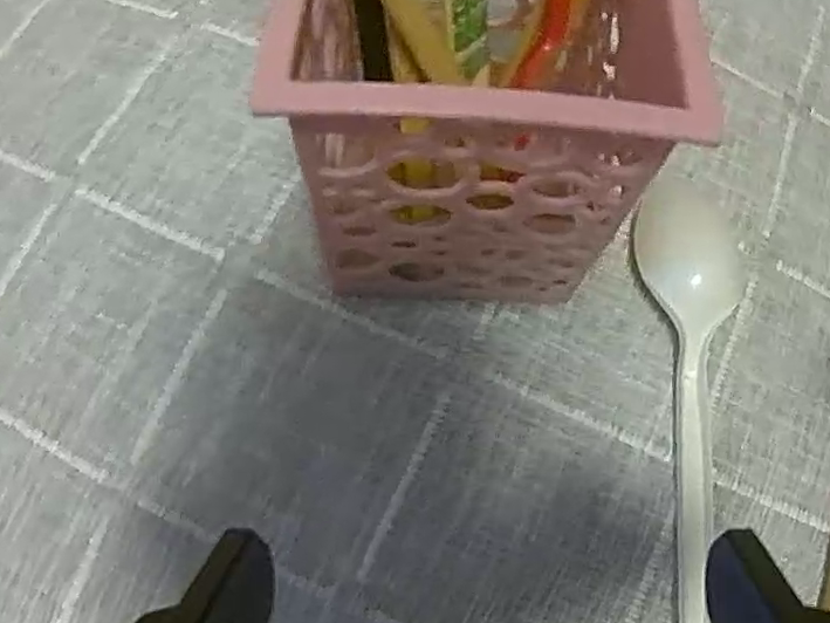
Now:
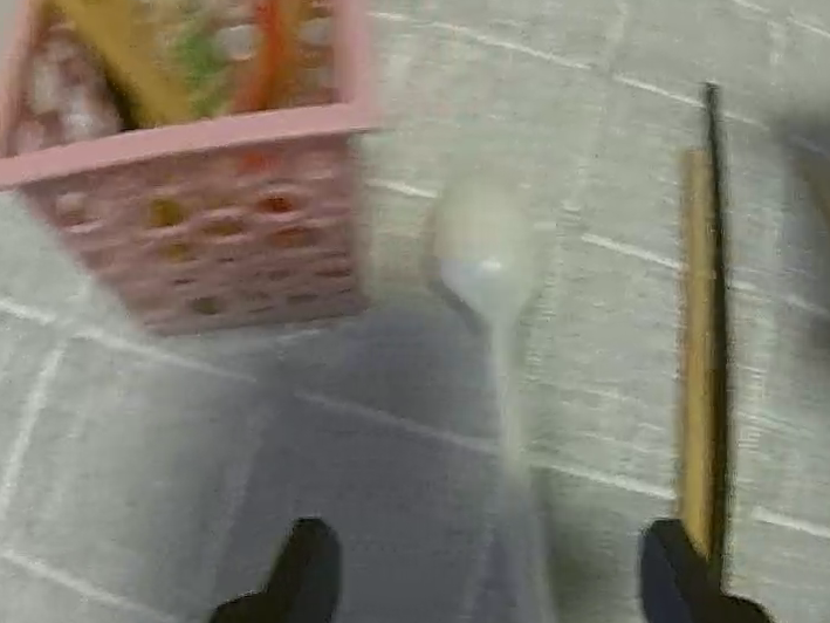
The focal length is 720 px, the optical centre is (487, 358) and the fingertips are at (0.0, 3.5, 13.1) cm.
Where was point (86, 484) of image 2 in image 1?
[241, 437]
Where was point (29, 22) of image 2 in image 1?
out of view
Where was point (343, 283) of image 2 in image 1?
[564, 274]
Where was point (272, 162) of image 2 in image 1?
[572, 147]
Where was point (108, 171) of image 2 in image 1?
[392, 120]
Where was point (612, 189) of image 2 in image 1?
[799, 221]
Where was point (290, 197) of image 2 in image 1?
[574, 184]
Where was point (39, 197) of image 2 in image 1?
[298, 130]
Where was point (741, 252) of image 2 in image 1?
out of view
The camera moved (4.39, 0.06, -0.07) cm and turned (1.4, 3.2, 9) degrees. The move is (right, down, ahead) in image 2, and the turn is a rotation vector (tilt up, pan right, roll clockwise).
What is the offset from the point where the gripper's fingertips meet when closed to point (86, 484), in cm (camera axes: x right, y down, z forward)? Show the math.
Match in image 1: (241, 437)
Lens distortion: too large to triangulate
Estimated depth ~ 18.0 cm
Right of the camera ~ -11.4 cm
Down from the camera ~ 3.6 cm
Offset = (right, down, depth) - fingertips = (-11.4, 3.6, 18.0) - (0.0, 3.5, 13.1) = (-11.4, 0.1, 4.9) cm
Would the fingertips close on that exact spot? no
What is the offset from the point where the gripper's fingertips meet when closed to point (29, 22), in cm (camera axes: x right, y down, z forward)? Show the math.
Match in image 1: out of view, so can't triangulate
Estimated depth ~ 11.4 cm
Right of the camera ~ -9.4 cm
Down from the camera ~ -6.9 cm
Offset = (right, down, depth) - fingertips = (-9.4, -6.9, 11.4) - (0.0, 3.5, 13.1) = (-9.4, -10.4, -1.7) cm
Would the fingertips close on that exact spot? no
